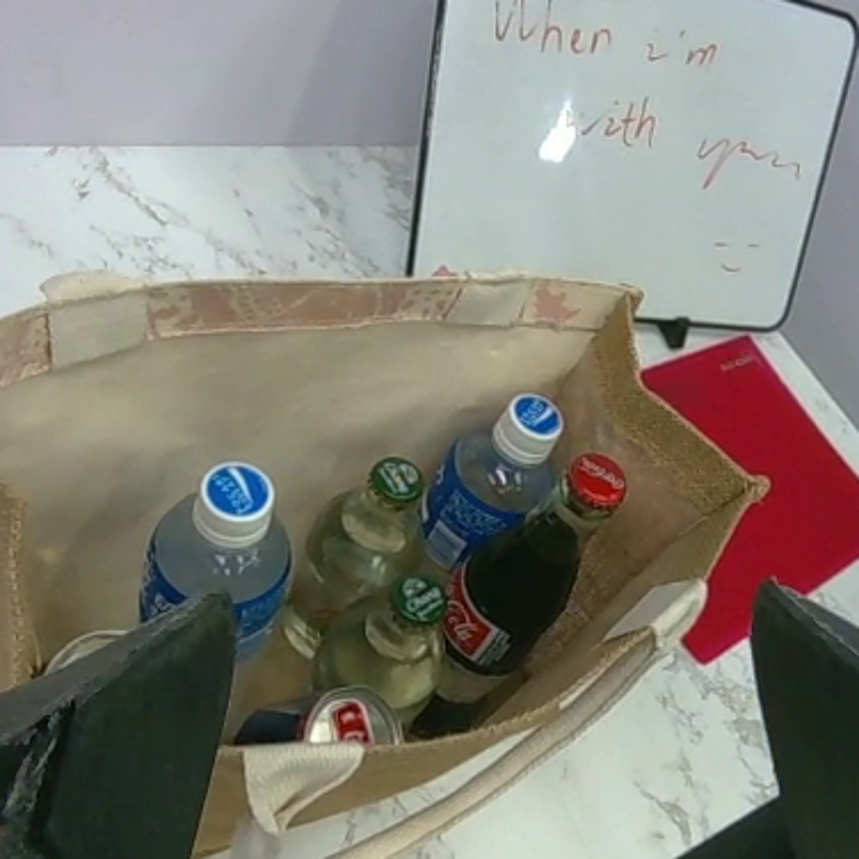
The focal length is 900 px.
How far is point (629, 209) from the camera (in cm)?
79.8
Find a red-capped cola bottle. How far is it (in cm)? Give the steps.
Location: (510, 590)
Endpoints: (467, 562), (550, 626)
Apparent size = √((550 − 467)² + (626 − 562)²) = 105 px
Real size ≈ 5.2 cm
Depth = focal length × real size ÷ apparent size = 900 × 5.2 ÷ 105 = 44.6 cm
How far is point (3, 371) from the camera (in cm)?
32.1
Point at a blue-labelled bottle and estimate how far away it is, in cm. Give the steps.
Location: (220, 540)
Endpoints: (157, 525), (286, 583)
Apparent size = √((286 − 157)² + (583 − 525)²) = 141 px
Real size ≈ 6.0 cm
Depth = focal length × real size ÷ apparent size = 900 × 6.0 ÷ 141 = 38.3 cm
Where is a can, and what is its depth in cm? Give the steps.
Location: (357, 716)
Endpoints: (250, 716), (396, 716)
Apparent size = 396 − 250 = 146 px
Real size ≈ 7.0 cm
Depth = focal length × real size ÷ apparent size = 900 × 7.0 ÷ 146 = 43.2 cm
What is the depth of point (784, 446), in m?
0.849
